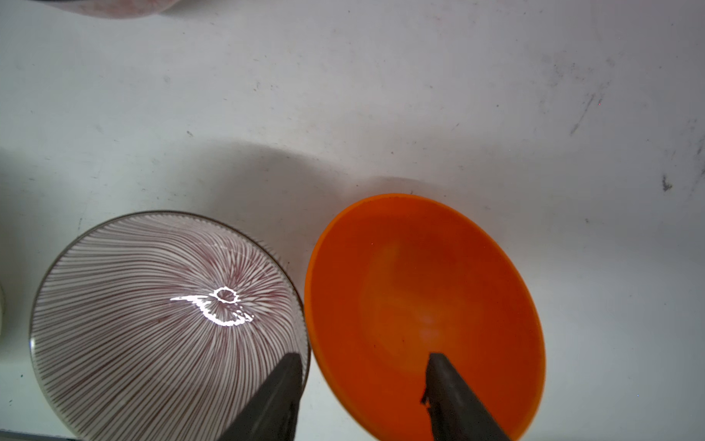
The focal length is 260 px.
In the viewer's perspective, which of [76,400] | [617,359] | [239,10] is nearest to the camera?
[76,400]

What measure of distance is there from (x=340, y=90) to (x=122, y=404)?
190mm

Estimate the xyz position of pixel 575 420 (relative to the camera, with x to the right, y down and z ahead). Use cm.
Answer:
(17.3, 14.5, 19.6)

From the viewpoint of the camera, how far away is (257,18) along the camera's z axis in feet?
0.478

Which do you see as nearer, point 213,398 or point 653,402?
point 213,398

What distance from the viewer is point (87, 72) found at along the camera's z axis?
14.6 cm

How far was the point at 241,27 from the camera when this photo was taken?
146mm

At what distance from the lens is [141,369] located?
14.0 centimetres

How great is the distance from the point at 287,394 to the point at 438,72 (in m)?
0.169

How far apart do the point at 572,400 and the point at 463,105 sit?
22.2cm

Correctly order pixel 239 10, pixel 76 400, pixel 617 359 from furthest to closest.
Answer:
pixel 617 359 → pixel 239 10 → pixel 76 400

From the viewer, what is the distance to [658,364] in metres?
0.191

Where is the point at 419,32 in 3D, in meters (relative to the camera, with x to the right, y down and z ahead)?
(0.040, -0.103, 0.151)

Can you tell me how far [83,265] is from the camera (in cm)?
11.3

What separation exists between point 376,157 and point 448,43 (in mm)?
76

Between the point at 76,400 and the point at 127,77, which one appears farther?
the point at 127,77

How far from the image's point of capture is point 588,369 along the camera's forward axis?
189 millimetres

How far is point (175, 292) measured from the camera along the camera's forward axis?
0.491 feet

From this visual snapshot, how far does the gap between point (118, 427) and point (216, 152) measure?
0.444 ft

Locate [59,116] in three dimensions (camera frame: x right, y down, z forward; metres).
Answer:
(-0.163, -0.054, 0.149)

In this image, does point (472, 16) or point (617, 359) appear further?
point (617, 359)

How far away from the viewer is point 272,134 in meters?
0.155

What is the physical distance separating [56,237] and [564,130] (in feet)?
1.050
